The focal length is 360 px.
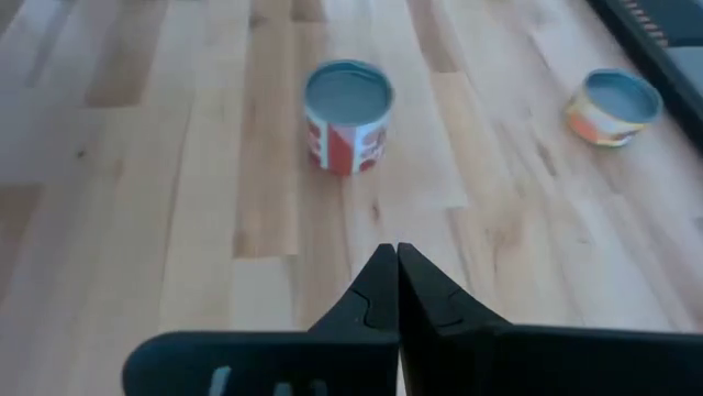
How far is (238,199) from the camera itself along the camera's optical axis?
261mm

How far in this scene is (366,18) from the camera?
0.390 metres

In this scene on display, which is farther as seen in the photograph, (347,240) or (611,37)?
(611,37)

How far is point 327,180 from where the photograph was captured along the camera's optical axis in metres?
0.274

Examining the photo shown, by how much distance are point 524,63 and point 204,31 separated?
1.076ft

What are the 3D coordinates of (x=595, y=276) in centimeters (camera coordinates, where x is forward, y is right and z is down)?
(24.5, 16.6, 5.0)

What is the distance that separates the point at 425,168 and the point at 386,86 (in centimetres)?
7.2

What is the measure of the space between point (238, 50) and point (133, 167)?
15.7 cm

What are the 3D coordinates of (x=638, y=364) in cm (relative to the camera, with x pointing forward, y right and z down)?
(3.5, 2.8, 1.6)

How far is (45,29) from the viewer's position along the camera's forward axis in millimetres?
349

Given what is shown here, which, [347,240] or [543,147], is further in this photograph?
[543,147]

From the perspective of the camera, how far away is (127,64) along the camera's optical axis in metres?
0.331

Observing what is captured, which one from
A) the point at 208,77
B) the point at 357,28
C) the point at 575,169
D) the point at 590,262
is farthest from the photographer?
the point at 357,28

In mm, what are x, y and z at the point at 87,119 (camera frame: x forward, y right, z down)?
(295, -222, -71)

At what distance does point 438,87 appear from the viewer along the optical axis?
1.109ft

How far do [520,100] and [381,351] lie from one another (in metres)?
0.350

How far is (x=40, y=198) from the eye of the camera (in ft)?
0.832

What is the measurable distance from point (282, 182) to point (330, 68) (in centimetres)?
9.0

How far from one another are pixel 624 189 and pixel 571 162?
4.4 centimetres

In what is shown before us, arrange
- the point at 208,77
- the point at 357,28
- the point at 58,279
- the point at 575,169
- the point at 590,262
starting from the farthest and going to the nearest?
1. the point at 357,28
2. the point at 208,77
3. the point at 575,169
4. the point at 590,262
5. the point at 58,279

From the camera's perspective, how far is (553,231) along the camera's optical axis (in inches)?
10.26

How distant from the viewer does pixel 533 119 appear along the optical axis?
0.318 m

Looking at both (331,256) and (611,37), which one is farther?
(611,37)
